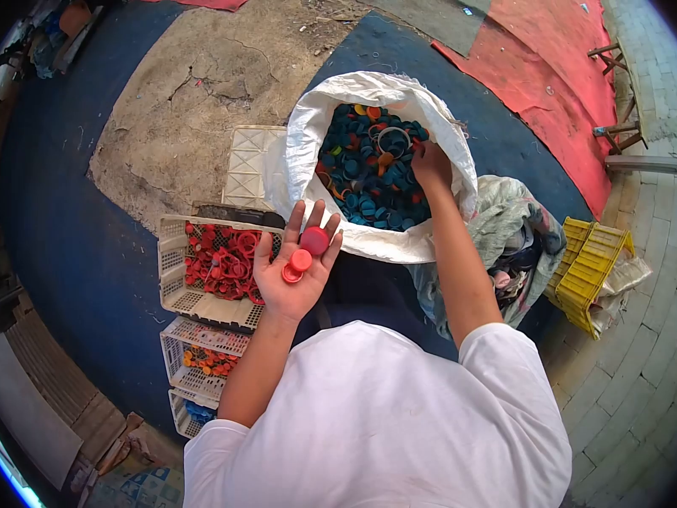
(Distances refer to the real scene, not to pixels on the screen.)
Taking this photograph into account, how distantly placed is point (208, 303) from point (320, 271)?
2.322 feet

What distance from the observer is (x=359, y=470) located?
163mm

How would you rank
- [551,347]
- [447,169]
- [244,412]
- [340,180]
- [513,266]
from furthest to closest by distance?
[551,347], [513,266], [340,180], [447,169], [244,412]

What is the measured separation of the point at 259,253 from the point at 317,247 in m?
0.083

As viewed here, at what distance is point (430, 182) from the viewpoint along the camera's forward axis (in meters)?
0.452

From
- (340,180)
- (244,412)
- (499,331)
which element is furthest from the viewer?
(340,180)

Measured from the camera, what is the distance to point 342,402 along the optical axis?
0.839 feet

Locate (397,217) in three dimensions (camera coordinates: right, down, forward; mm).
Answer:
(135, -85, 586)

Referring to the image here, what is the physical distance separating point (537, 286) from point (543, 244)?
15.7 cm

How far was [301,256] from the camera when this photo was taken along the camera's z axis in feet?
1.186

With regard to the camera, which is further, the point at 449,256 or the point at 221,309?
the point at 221,309

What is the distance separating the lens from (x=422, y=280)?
2.661 feet

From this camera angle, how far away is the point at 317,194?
0.581 m

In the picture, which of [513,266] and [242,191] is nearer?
[513,266]

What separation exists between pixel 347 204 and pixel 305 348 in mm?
363

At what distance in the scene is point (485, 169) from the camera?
4.490 feet

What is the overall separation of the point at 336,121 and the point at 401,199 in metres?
0.265

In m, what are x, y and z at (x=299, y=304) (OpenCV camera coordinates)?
(-0.058, 0.073, 0.372)

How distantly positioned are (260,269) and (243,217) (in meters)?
0.603

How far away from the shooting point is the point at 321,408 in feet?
0.813

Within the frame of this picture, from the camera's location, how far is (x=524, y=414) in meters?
0.165

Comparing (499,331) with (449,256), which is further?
(449,256)

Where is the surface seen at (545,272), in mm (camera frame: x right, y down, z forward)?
(710, 64, 678)
